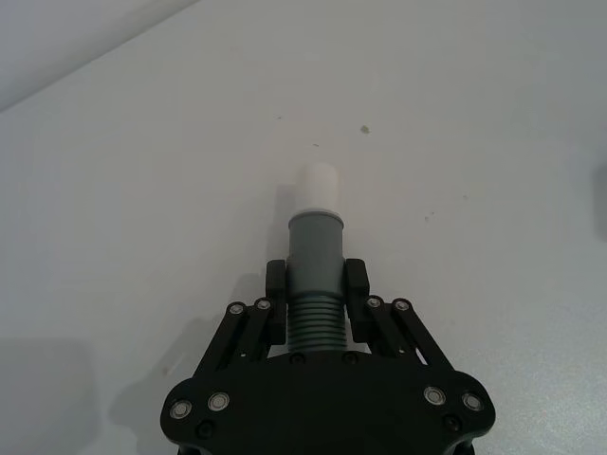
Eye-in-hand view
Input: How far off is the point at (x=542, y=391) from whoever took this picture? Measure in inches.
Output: It's 6.2 in away.
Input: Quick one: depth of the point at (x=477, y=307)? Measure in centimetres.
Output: About 17.3 cm.
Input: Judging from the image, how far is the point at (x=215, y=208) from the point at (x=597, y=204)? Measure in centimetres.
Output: Around 21.7 cm.
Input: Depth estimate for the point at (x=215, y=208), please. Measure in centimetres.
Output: It's roughly 20.1 cm from the lens.
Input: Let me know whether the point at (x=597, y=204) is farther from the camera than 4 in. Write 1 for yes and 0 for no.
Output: 1
